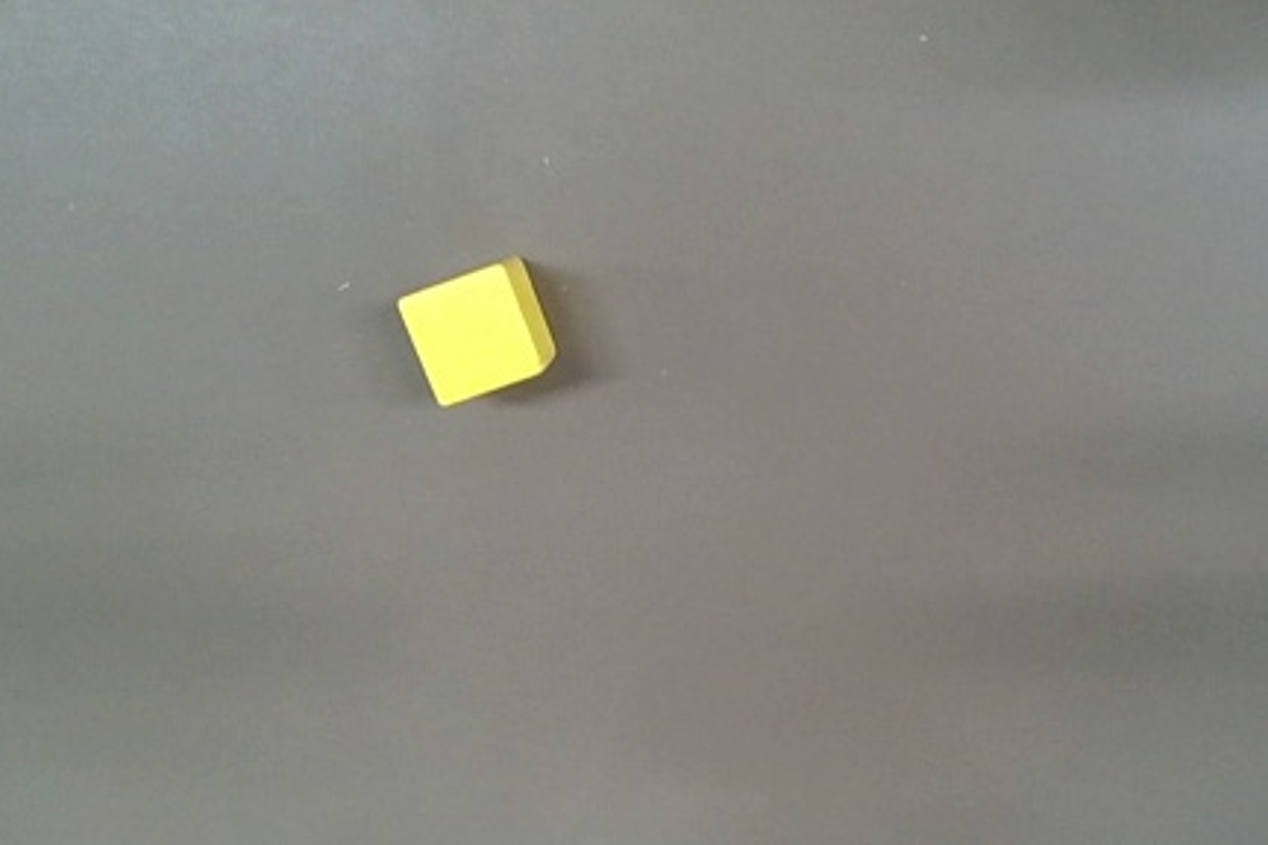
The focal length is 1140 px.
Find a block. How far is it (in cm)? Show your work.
Pixel: (476, 324)
Edges: (457, 276), (500, 388)
Apparent span = sqrt((500 - 457)^2 + (388 - 276)^2) = 120 px
True span: about 5.1 cm
Depth = focal length * true span / apparent span = 1140 * 5.1 / 120 = 48.5 cm
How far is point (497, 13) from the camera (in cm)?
49.4
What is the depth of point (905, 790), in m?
0.595
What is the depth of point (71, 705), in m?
0.596
